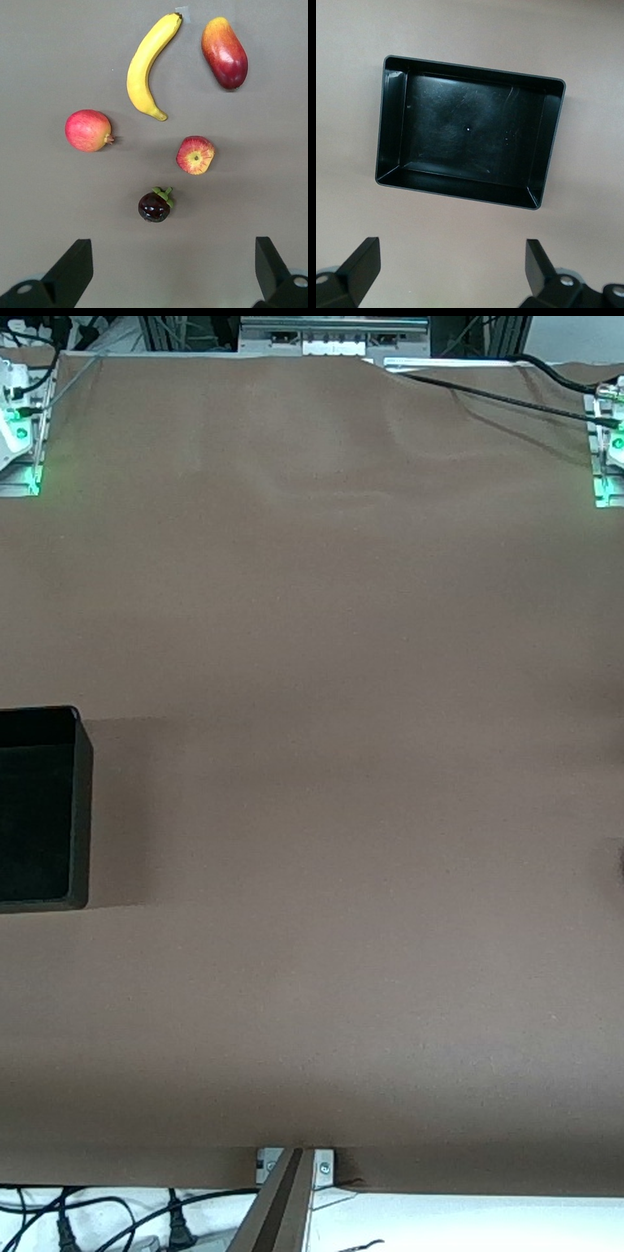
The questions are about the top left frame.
The Euclidean distance from the gripper fingertips to the green stem at x=164, y=195 is 38 cm.
For the TCP to aim directly at the oblong red-yellow fruit at x=224, y=52, the required in-plane correction is 6 cm right and 18 cm up.
You point straight at the yellow banana at x=149, y=65 after moving 7 cm left and 16 cm up.
From the lens, the oblong red-yellow fruit at x=224, y=52 is about 45 cm away.
Relative to the gripper, the pinkish-red round fruit at x=89, y=129 is on the left.
Looking down the gripper's axis, the fingertips are behind the yellow banana at x=149, y=65 by 34 cm.
Relative to the gripper's fingertips, the apple at x=196, y=155 is positioned 2 cm right, 1 cm up and 32 cm forward.
